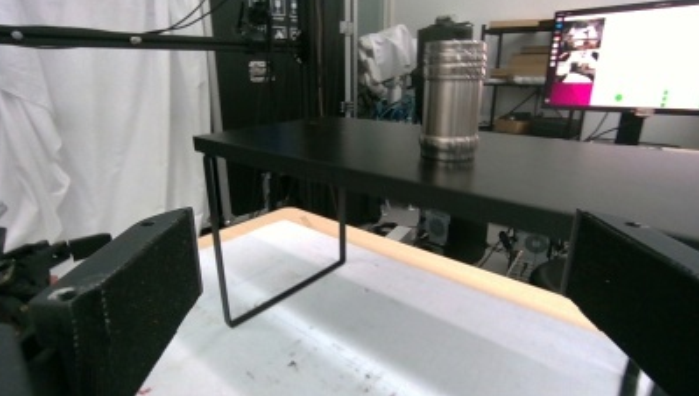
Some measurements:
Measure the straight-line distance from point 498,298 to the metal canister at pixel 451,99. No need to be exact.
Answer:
321 mm
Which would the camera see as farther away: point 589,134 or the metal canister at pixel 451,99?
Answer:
point 589,134
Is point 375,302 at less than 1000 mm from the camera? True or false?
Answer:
true
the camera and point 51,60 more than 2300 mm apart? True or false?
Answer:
false
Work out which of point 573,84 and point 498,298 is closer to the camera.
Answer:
point 498,298
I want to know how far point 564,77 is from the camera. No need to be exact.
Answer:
1464 mm
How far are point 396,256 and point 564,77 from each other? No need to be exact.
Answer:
1258 mm
